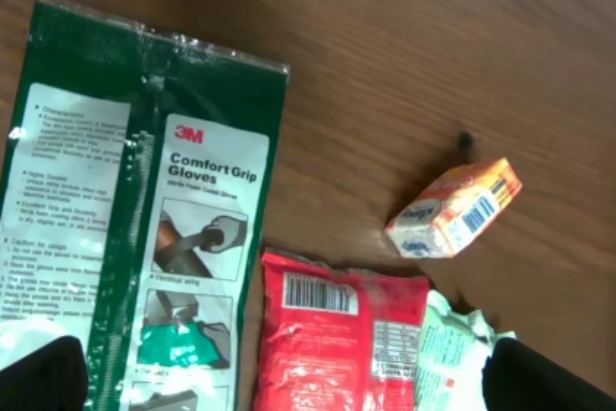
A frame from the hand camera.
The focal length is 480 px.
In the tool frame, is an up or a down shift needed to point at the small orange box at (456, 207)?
In the end effector's frame, pointing straight at the small orange box at (456, 207) requires the gripper to move down.
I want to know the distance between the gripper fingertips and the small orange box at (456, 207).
Measured from the fingertips, the small orange box is 211mm away.
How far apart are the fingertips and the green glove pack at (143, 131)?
Distance from the claw tips to the green glove pack at (143, 131) is estimated at 187mm.
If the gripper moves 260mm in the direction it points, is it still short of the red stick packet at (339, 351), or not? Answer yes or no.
no
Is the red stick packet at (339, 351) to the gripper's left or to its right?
In this image, the red stick packet at (339, 351) sits on the gripper's right.
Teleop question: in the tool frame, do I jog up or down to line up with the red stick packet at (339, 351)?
In the gripper frame, pointing straight at the red stick packet at (339, 351) requires the gripper to move down.
